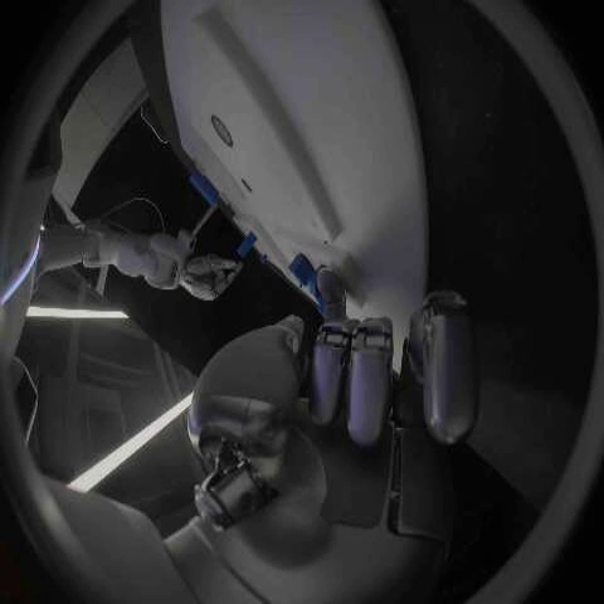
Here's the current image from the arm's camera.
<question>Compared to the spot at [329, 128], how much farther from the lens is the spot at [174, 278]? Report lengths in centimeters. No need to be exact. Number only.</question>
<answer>31</answer>
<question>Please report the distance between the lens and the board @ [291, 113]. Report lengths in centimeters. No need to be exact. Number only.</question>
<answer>6</answer>
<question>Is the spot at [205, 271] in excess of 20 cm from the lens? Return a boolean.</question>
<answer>true</answer>
